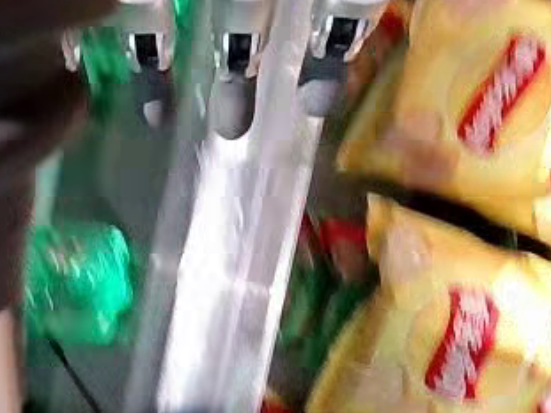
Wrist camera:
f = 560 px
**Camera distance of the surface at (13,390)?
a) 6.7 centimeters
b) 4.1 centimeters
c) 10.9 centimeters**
a

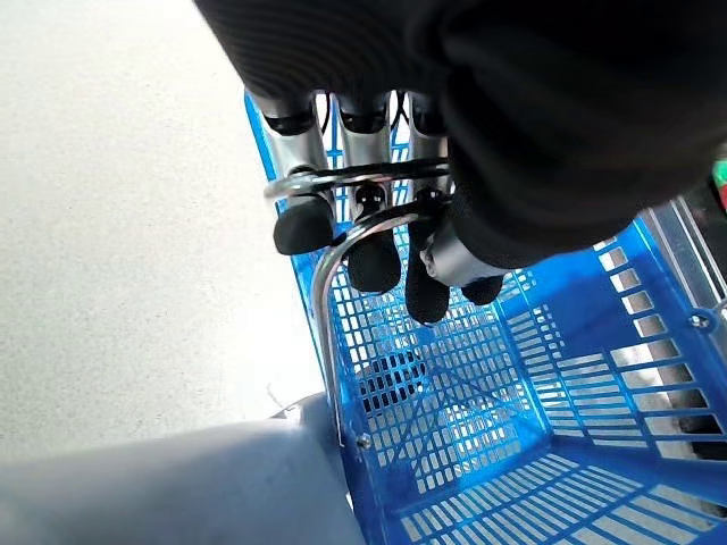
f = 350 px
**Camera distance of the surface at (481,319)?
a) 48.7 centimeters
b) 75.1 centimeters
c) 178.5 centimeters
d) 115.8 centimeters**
a

